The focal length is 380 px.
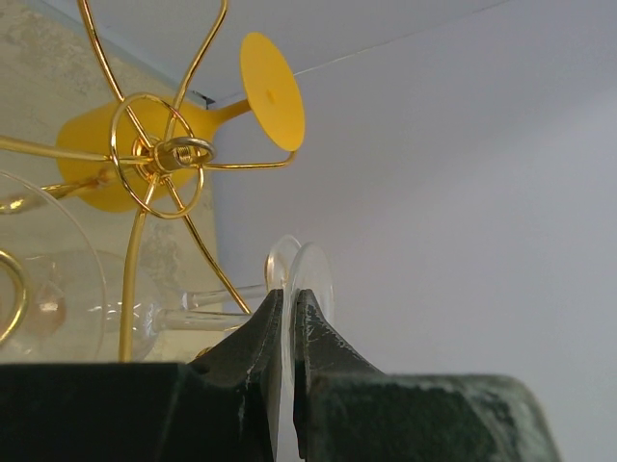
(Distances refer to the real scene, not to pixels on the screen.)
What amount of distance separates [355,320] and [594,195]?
1.361 feet

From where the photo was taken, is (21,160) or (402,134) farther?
(402,134)

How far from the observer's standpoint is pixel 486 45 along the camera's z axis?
600mm

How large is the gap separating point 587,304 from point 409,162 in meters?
0.34

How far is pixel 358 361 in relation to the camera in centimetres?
7.7

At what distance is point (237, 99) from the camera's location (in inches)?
30.95

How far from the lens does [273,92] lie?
0.788 ft

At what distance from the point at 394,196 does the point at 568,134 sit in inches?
10.72

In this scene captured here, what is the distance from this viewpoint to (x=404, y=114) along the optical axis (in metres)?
0.65

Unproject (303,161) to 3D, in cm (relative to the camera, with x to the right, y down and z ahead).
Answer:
(-1.9, -13.9, 71.5)

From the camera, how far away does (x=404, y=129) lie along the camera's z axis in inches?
25.50

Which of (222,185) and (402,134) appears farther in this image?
(222,185)

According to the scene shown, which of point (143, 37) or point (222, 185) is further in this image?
point (222, 185)

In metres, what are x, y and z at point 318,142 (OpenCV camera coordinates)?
(0.010, -0.172, 0.706)

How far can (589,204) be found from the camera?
21.45 inches

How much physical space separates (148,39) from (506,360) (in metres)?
0.76

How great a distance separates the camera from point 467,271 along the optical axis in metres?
0.60
